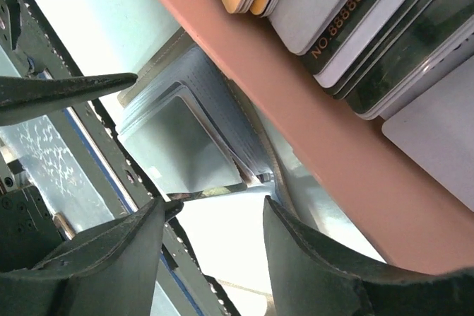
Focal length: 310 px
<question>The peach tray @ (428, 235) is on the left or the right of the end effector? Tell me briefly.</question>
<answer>To line up with the peach tray @ (428, 235), the gripper must shift right.</answer>
